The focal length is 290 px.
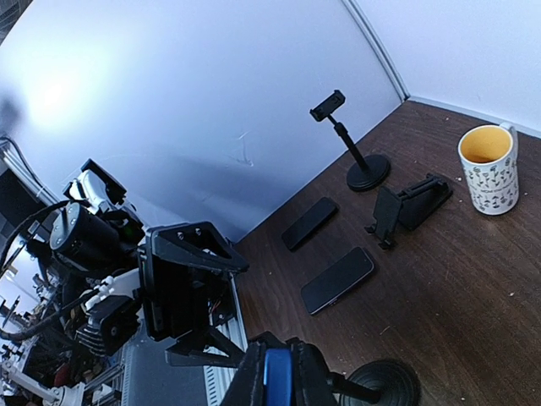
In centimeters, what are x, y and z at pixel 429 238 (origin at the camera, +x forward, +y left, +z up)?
(43.5, -26.2, -6.4)

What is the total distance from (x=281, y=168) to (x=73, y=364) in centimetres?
356.7

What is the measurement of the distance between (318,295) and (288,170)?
0.424m

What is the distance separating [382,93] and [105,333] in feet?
2.919

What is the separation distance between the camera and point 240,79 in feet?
2.277

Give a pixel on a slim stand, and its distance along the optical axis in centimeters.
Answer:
(349, 143), 60.7 centimeters

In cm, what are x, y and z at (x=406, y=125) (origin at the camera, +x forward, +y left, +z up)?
(68.5, -34.6, 19.8)

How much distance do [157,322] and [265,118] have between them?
618mm

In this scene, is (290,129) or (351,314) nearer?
(351,314)

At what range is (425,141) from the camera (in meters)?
0.598

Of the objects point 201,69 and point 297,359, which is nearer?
point 297,359

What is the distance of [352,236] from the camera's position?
56.0cm

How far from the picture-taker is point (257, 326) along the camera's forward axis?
0.549 meters

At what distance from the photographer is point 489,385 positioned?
0.744 ft

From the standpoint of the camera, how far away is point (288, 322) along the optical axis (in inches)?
20.02

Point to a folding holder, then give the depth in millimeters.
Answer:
(414, 204), 498 millimeters

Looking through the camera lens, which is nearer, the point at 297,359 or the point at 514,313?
the point at 297,359

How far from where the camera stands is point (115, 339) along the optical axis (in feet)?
0.584

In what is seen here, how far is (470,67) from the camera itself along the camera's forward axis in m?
0.475
